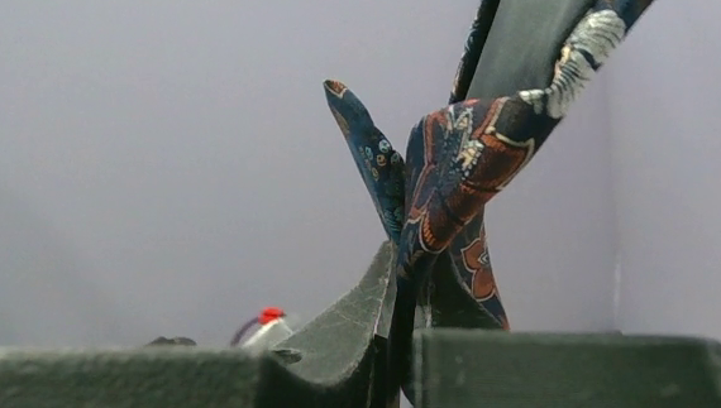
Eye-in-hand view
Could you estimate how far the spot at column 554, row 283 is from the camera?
Approx. 102.7cm
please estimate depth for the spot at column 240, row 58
Approx. 77.2cm
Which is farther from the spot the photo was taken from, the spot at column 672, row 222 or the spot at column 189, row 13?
The spot at column 672, row 222
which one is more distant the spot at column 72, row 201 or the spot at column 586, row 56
The spot at column 72, row 201
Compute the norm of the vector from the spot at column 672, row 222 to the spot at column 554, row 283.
Approx. 25.0cm
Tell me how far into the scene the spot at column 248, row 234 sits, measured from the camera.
Approx. 84.8cm
